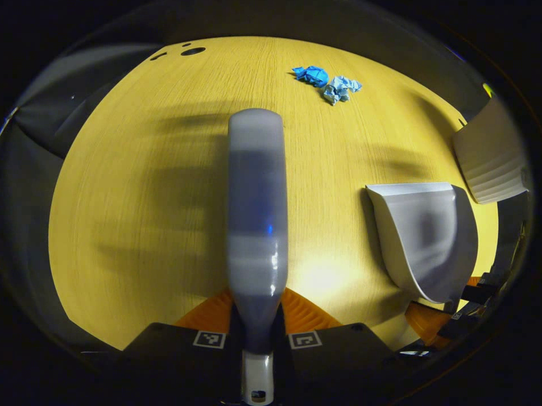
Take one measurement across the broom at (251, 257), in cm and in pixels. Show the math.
Real span ≈ 3.0 cm
Edges: (227, 257), (287, 257)
Span in pixels = 287 − 227 = 60 px
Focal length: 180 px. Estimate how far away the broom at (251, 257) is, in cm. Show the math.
Depth = focal length × real span ÷ span in pixels = 180 × 3.0 ÷ 60 = 9.0 cm
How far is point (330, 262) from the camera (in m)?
0.15
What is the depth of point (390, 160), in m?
0.18
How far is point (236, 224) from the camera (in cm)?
8.7
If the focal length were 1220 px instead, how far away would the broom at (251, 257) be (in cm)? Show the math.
Depth = focal length × real span ÷ span in pixels = 1220 × 3.0 ÷ 60 = 61.0 cm
